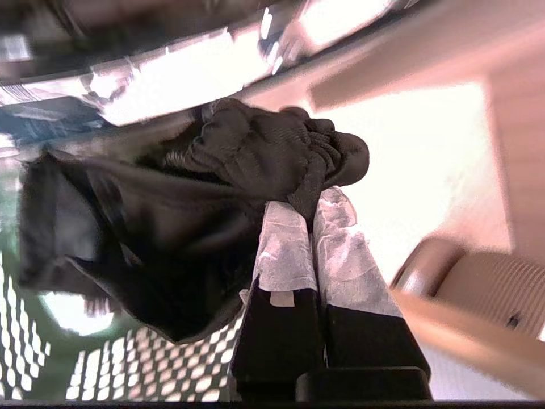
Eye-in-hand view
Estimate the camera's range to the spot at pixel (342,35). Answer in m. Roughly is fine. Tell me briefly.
The spot at pixel (342,35) lies at roughly 0.24 metres from the camera.
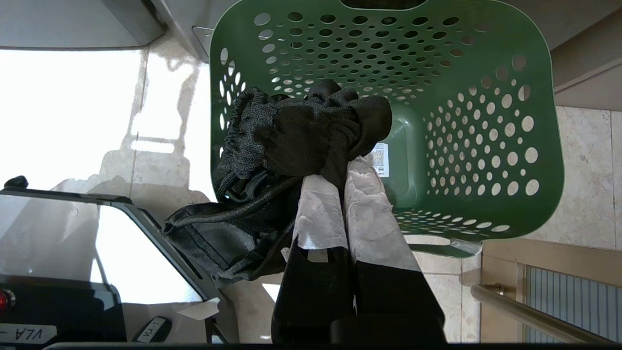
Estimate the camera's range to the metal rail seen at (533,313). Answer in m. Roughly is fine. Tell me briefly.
The metal rail seen at (533,313) lies at roughly 0.42 metres from the camera.
